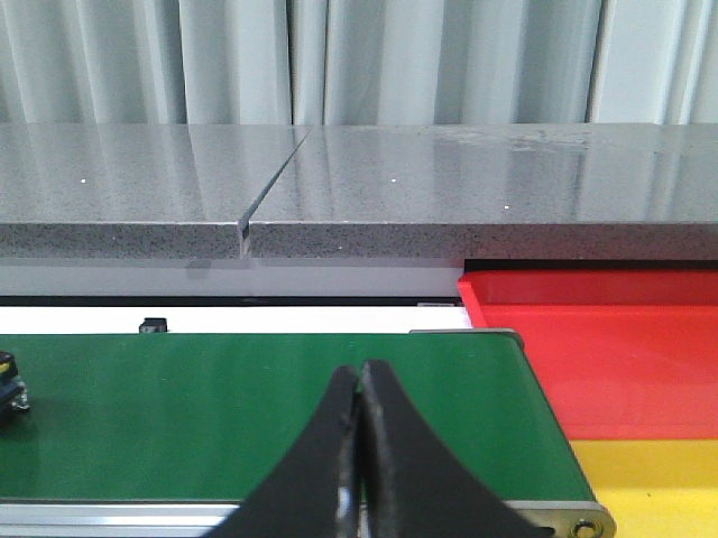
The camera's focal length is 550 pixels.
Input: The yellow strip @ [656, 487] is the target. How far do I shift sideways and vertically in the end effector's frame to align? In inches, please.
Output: Move the gripper 7 in to the right and 7 in down.
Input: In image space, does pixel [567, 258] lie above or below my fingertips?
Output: In the photo, pixel [567, 258] is above the fingertips.
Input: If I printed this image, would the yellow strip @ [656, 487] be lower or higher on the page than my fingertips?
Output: In the image, the yellow strip @ [656, 487] appears lower than the fingertips.
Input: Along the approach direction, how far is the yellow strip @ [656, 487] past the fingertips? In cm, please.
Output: Around 17 cm to go.
